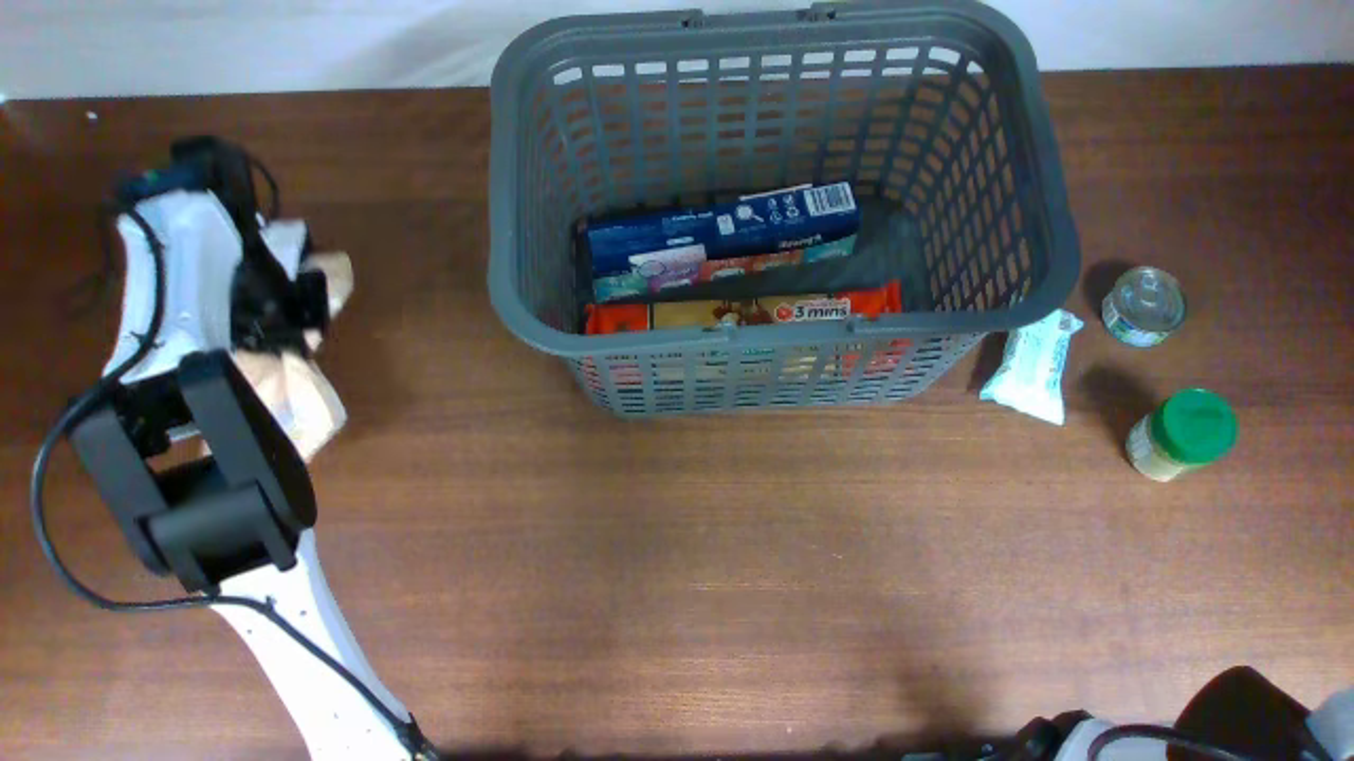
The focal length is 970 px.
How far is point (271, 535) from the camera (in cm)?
56.8
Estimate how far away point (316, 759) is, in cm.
65.0
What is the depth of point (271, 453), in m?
0.559
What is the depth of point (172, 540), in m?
0.554
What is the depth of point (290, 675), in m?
0.615
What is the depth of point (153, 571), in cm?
56.1
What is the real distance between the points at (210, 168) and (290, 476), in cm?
24.7
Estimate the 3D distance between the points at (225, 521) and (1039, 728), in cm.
57.5
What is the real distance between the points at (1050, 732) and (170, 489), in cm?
61.7
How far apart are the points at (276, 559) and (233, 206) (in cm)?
27.8
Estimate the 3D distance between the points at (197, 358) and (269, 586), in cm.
14.6
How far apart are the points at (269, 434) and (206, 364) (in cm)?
5.6
